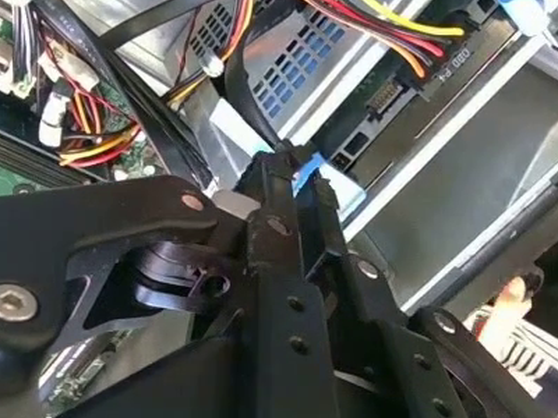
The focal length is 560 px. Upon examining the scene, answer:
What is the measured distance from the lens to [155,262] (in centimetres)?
10.5

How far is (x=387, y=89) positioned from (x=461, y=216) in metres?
0.09

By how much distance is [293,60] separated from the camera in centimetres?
20.0

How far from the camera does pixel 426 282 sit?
216mm

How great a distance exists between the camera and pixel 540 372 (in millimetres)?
711

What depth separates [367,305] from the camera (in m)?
0.11

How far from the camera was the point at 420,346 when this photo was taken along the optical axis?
97 millimetres

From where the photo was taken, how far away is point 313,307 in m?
0.09

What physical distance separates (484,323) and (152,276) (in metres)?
0.40

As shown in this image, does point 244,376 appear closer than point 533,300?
Yes

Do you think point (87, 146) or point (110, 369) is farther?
point (110, 369)

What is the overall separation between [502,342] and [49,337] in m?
0.45

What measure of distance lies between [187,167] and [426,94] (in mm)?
113

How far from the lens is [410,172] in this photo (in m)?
0.19

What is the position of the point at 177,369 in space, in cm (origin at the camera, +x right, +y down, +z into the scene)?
(-1.4, 2.2, 7.5)

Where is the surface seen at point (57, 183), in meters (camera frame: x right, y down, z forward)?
(-0.120, -0.014, 0.296)

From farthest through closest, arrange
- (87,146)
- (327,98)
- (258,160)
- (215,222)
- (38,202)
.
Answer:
(87,146)
(327,98)
(258,160)
(215,222)
(38,202)

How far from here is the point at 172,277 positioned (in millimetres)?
108

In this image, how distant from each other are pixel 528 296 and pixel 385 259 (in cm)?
27.8

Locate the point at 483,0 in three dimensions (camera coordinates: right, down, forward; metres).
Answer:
(0.059, -0.060, 0.163)

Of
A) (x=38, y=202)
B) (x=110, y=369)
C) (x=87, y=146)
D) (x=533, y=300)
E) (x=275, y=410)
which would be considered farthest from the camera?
(x=533, y=300)

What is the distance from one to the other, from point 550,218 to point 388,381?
140mm

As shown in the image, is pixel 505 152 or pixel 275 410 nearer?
pixel 275 410
